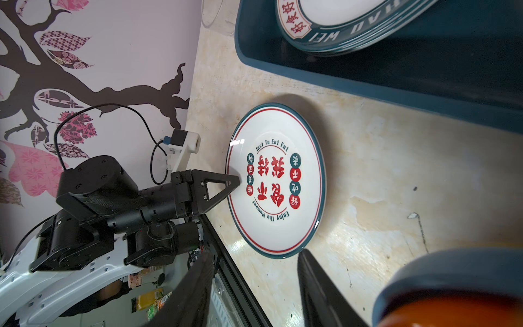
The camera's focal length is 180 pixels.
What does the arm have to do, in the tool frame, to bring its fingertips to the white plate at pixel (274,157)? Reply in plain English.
The fingertips will meet the white plate at pixel (274,157) after a gripper-frame move of 3.2 cm to the right, 3.3 cm down and 17.3 cm forward.

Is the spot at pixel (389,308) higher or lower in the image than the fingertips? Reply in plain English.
In the image, the spot at pixel (389,308) appears lower than the fingertips.

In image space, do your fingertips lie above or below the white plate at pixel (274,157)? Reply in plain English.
The fingertips appear below the white plate at pixel (274,157) in the image.

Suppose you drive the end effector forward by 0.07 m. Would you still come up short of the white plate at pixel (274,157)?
yes

